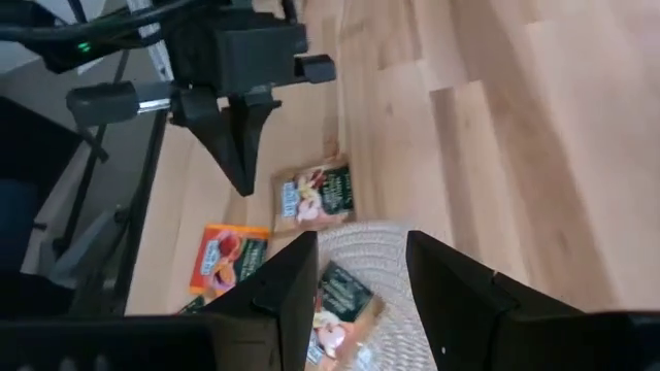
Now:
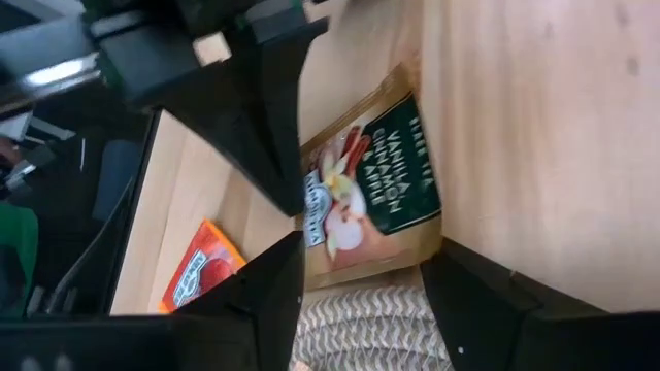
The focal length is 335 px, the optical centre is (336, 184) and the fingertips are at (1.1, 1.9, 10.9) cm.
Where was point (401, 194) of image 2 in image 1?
[338, 201]
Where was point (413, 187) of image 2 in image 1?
[343, 199]
